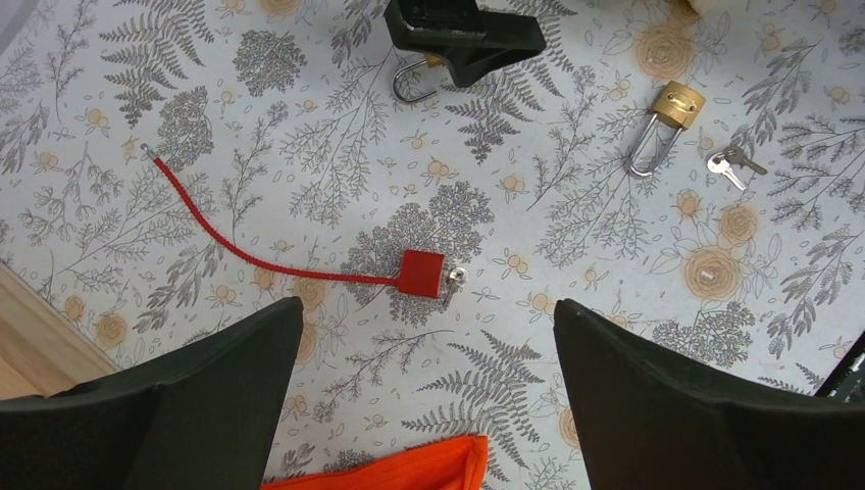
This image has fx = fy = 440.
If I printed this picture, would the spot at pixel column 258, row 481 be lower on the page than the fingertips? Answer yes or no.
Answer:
yes
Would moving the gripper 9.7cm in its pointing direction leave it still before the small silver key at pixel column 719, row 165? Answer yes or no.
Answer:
yes
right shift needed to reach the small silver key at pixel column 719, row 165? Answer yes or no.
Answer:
yes
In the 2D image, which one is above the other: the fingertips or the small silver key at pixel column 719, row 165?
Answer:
the small silver key at pixel column 719, row 165
